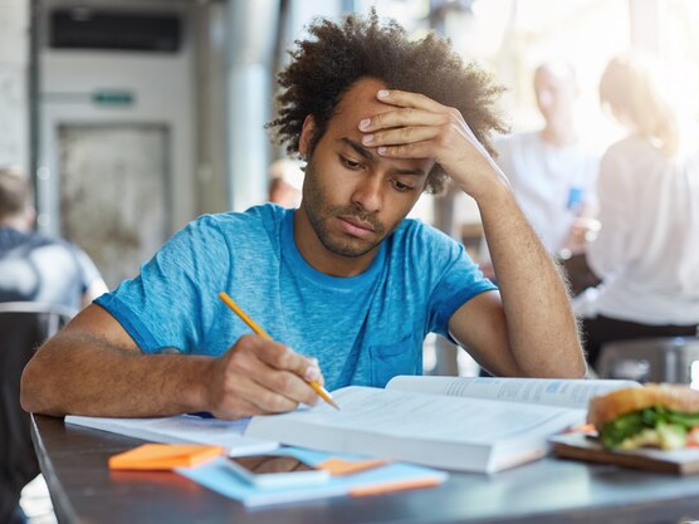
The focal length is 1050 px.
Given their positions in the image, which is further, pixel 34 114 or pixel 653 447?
pixel 34 114

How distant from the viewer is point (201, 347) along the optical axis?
1.56 m

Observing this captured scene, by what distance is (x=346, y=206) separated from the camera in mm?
1576

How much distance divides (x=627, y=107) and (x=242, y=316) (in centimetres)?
229

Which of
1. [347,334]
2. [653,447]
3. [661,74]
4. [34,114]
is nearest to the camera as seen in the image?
[653,447]

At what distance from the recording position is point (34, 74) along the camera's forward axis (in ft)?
21.6

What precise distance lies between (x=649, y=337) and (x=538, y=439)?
2.49 m

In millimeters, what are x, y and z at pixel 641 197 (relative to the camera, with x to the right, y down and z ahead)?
(903, -198, 3230)

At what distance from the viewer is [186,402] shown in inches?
44.9

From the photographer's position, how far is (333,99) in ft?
5.67

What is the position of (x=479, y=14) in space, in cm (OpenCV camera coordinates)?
(58, -110, 464)

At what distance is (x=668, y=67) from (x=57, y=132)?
8530mm

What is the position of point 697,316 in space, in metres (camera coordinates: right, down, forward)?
(1.07, 0.17, 3.23)

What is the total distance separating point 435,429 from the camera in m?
0.93

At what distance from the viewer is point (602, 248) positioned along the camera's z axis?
11.0 ft

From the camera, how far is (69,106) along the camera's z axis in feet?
34.8

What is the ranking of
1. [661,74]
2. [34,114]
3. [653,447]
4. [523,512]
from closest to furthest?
[523,512] → [653,447] → [661,74] → [34,114]

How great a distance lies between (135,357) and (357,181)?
48 centimetres

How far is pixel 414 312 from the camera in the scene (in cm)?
165

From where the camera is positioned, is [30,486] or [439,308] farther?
[30,486]

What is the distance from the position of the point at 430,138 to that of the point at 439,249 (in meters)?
0.27

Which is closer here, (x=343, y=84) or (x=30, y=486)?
(x=343, y=84)

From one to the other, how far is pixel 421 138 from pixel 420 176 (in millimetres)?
99
